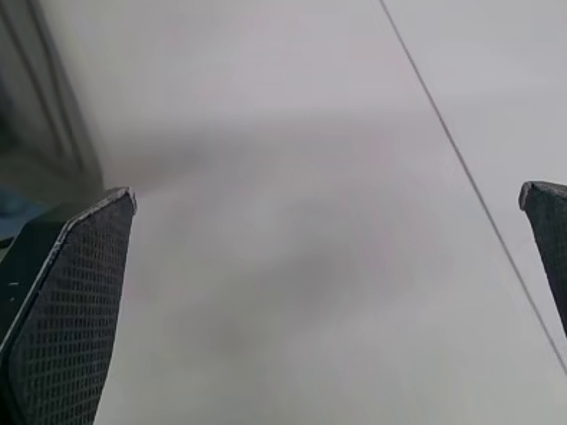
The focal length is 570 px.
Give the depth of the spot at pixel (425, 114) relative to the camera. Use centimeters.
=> around 30.7 cm
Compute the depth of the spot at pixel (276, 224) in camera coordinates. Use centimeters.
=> around 23.6 cm
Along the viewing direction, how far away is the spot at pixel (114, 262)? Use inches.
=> around 3.6 in
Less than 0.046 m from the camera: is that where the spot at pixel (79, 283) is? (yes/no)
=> no
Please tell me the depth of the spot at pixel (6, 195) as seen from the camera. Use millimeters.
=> around 180 mm
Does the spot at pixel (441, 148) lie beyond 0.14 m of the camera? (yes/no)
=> yes
